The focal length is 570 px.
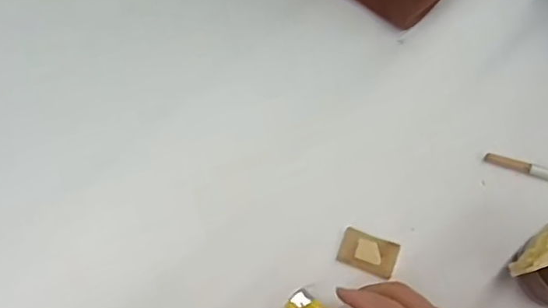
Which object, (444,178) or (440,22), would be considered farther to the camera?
(440,22)

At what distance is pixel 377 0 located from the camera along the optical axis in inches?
21.93

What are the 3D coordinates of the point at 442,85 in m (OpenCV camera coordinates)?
(0.161, -0.065, 0.552)

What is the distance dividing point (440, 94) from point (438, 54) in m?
0.047

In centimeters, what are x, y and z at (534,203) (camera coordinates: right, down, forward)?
(22.5, 4.3, 49.8)

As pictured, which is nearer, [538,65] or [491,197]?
[491,197]

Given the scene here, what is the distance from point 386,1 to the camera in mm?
550

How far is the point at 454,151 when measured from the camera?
0.518 meters

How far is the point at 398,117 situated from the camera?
1.765 ft

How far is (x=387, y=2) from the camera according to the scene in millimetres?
551

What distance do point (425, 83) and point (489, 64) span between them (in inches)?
2.83

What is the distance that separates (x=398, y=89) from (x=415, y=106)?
0.077ft

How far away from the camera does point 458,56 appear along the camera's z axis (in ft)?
1.865

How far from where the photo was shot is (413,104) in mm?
542

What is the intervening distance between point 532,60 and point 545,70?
0.016m

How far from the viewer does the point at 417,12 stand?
548mm

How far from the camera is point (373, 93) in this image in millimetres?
548

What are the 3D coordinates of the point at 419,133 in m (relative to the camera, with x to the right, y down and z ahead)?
(0.134, -0.019, 0.530)

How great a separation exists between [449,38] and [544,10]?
0.324 feet

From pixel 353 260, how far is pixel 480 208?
12.5 centimetres
